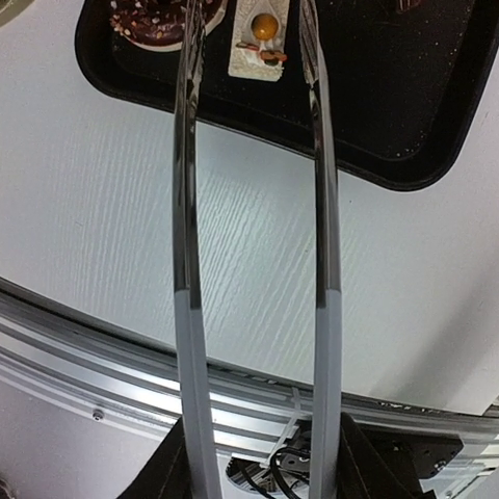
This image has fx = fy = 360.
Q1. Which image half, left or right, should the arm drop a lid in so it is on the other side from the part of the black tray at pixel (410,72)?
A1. Left.

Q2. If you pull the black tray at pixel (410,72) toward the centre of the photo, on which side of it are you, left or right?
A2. Left.

